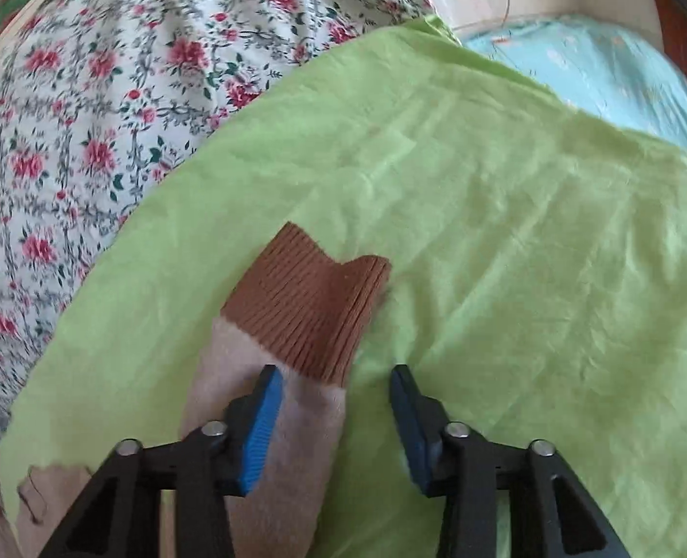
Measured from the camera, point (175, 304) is 17.2 cm away.
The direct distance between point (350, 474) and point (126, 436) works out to 15.6 cm.
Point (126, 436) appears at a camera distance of 14.1 cm.
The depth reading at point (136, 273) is 20.9 cm.
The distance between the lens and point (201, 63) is 23.1 cm.
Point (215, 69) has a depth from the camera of 24.0 cm.
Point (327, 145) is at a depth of 18.7 cm.
